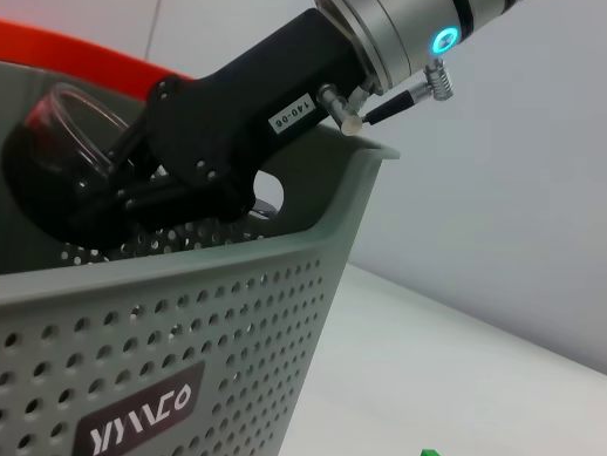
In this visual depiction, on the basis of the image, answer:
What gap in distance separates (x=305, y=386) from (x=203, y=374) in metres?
0.275

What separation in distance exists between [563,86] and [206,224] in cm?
49.9

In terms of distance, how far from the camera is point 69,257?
0.463 meters

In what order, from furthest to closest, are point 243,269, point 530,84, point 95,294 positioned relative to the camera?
point 530,84, point 243,269, point 95,294

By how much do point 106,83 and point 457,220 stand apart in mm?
491

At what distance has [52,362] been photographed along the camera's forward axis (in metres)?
0.184

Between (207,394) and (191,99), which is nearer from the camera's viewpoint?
(207,394)

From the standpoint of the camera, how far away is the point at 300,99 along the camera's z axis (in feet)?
1.058

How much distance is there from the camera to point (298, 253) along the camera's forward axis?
0.269 m

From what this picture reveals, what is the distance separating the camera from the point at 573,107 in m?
0.761

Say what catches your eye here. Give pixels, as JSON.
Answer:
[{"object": "glass cup", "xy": [61, 124]}]

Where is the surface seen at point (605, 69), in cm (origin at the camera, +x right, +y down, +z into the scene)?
(31.5, -16.6, 74.4)

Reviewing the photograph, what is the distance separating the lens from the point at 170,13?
81.8 centimetres

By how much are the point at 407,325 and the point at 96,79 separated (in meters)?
0.404

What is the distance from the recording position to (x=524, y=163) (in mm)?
787

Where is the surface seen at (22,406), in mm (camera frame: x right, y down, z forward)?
(-69, 44, 181)

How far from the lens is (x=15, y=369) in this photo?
0.573 ft

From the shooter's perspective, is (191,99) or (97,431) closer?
(97,431)
